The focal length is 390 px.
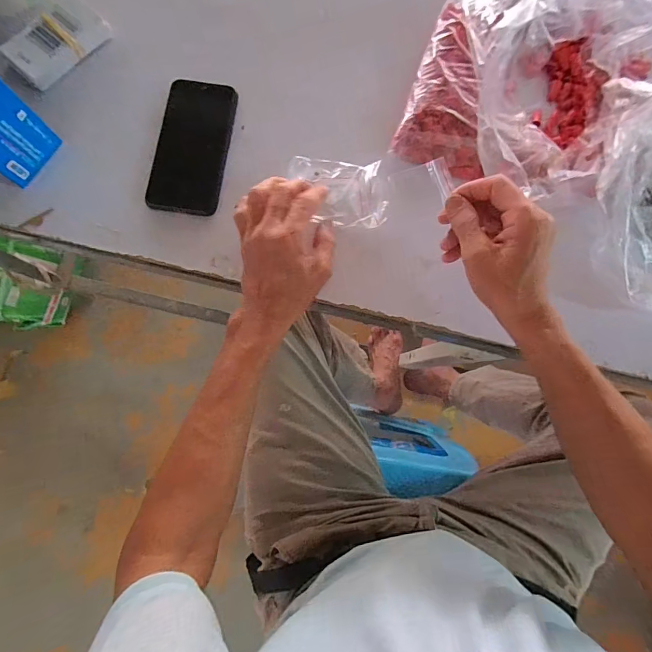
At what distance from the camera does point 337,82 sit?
458 mm

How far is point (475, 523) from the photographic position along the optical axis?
0.524 metres

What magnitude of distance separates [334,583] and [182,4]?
659mm

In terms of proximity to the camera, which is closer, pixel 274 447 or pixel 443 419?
pixel 274 447

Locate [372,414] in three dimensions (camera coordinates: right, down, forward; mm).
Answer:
(115, 214, 960)

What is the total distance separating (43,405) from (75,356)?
170 millimetres

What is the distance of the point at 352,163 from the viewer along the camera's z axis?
1.424 ft

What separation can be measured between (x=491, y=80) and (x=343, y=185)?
170 millimetres

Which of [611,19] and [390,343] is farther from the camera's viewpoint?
[390,343]

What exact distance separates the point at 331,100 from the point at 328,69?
39 mm

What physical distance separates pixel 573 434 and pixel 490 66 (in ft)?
1.116

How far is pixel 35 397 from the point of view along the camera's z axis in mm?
1184

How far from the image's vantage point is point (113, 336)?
3.951 ft

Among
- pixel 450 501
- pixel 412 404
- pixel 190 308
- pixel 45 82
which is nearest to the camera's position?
pixel 45 82

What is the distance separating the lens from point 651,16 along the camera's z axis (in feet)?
1.161

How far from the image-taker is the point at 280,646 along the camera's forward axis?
28.7 cm

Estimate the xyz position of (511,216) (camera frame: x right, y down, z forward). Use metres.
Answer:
(0.148, -0.087, 0.308)

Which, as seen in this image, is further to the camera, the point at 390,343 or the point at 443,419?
the point at 443,419

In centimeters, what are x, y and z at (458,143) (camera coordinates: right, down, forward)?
(14.7, -20.3, 42.7)

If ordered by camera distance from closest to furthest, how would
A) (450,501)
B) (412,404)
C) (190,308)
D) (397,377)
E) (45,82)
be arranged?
(45,82)
(450,501)
(397,377)
(190,308)
(412,404)

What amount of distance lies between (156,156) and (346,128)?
21.9cm

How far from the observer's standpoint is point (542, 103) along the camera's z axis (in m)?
0.470

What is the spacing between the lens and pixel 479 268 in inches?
12.79
